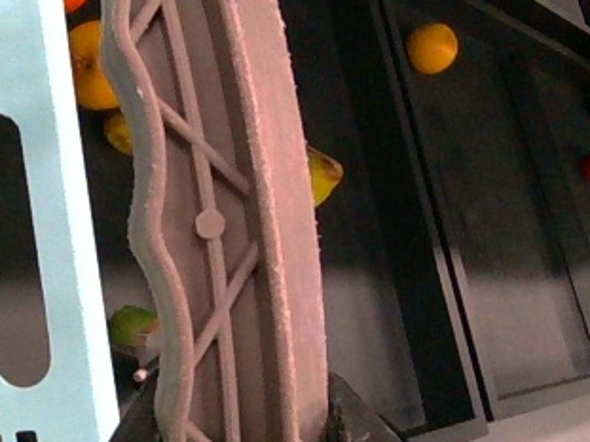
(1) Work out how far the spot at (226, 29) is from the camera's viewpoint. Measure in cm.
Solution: 8.1cm.
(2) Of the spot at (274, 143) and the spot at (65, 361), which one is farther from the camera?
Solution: The spot at (65, 361).
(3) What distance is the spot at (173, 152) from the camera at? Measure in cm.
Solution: 7.9cm.
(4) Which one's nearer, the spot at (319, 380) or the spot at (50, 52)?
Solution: The spot at (319, 380).
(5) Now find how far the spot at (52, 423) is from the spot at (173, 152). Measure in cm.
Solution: 20.8cm.
